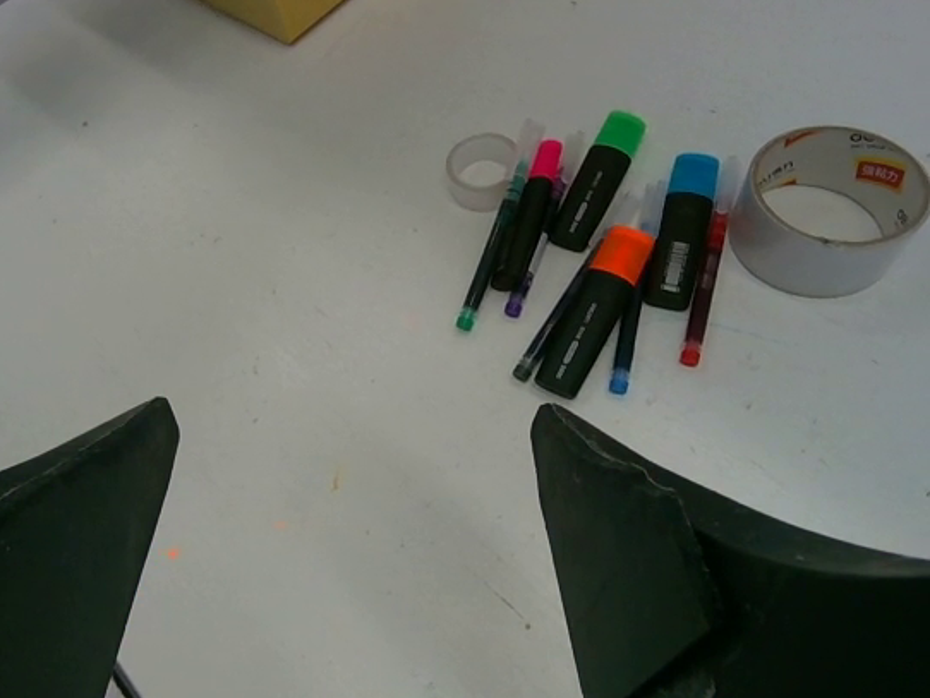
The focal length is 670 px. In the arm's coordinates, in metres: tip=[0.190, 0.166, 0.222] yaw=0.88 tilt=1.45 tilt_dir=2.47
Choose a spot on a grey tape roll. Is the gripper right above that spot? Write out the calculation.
Grey tape roll: at (827, 210)
Spot straight below the gripper: (451, 602)
Gap right in the picture ~ 0.231 m
Gap up in the picture ~ 0.206 m
Picture right, in the arm's axes = (cos(yaw), sin(yaw)) = (cos(0.88), sin(0.88)) = (0.637, 0.771)
Picture up, in the arm's axes = (-sin(yaw), cos(yaw)) = (-0.771, 0.637)
Move = gap right * picture right + gap up * picture up = 0.231 * (0.637, 0.771) + 0.206 * (-0.771, 0.637) = (-0.012, 0.309) m
New position = tip + move = (0.190, 0.166) + (-0.012, 0.309) = (0.178, 0.475) m
Distance to move = sqrt((-0.012)**2 + 0.309**2) = 0.309 m
Lined up (within 0.02 m)? 0.309 >= 0.02, so no
